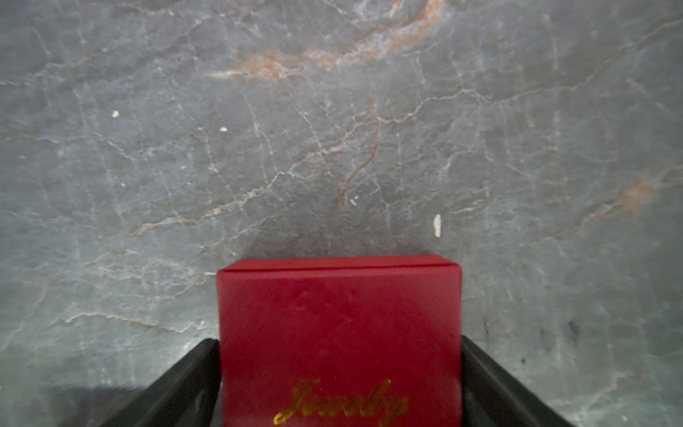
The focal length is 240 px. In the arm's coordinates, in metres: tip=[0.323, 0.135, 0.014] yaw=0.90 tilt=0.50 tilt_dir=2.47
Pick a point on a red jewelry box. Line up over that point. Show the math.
Red jewelry box: pixel (340, 332)
Going straight down, the gripper lands at: (336, 348)
Gap right in the image ≈ 0.002 m
Gap up in the image ≈ 0.013 m
Image right, in the arm's axes = (cos(yaw), sin(yaw)) = (cos(0.90), sin(0.90)) = (0.622, 0.783)
Image up, in the arm's axes = (-sin(yaw), cos(yaw)) = (-0.783, 0.622)
Move = gap right · image right + gap up · image up = 0.002 · (0.622, 0.783) + 0.013 · (-0.783, 0.622) = (-0.009, 0.010) m
Target = tip + move = (0.323, 0.135) + (-0.009, 0.010) = (0.314, 0.145) m
Length of the move = √((-0.009)² + 0.010²) = 0.013 m
Already lined up (within 0.02 m)? 0.013 < 0.02, so yes
